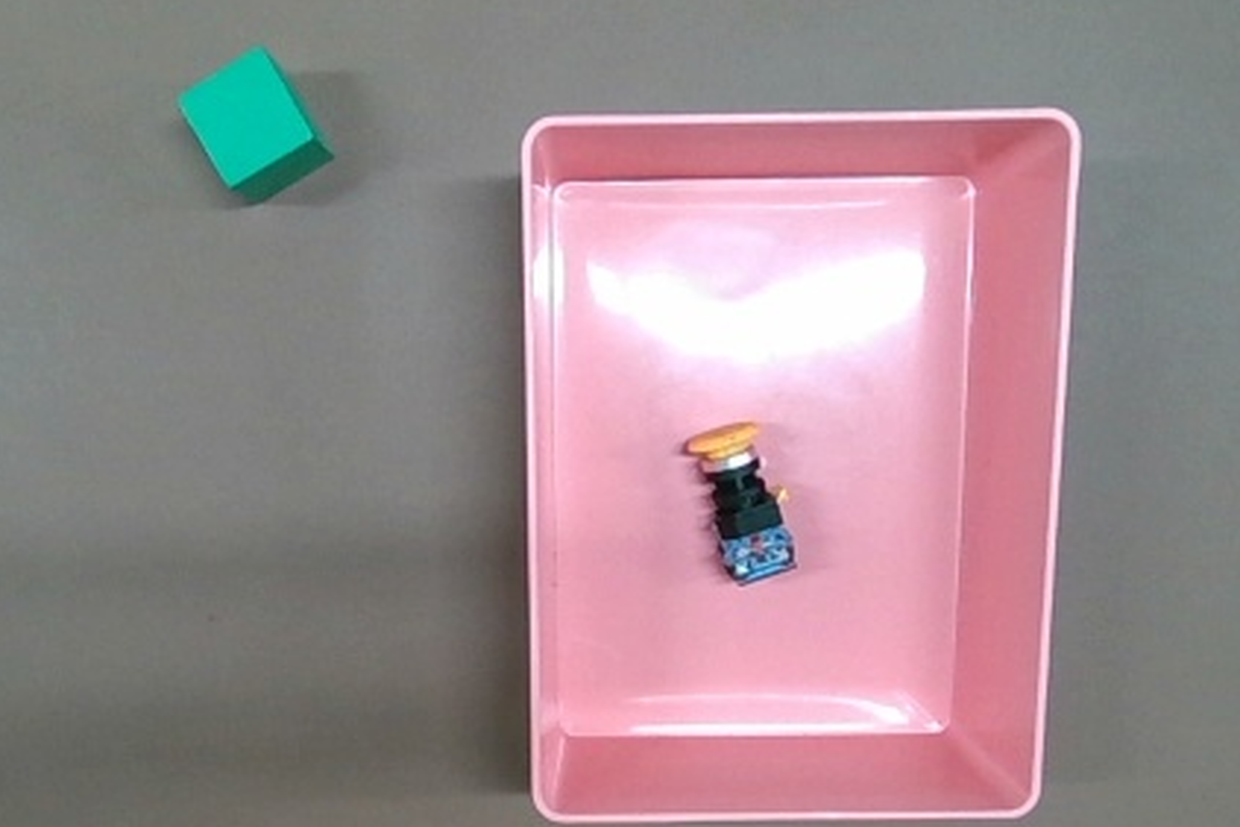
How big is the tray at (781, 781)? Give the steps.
Real span: about 32.5 cm
Edges: (800, 116), (811, 820)
Span in the image = sqrt((811 - 800)^2 + (820 - 116)^2) = 704 px
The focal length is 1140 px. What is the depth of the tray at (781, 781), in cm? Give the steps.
Distance from the camera = focal length * real span / span in the image = 1140 * 32.5 / 704 = 52.6 cm
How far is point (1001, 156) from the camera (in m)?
0.54
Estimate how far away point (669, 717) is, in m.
0.63
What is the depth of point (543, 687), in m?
0.57
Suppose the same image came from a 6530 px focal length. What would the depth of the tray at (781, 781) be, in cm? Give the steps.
Distance from the camera = focal length * real span / span in the image = 6530 * 32.5 / 704 = 301.5 cm
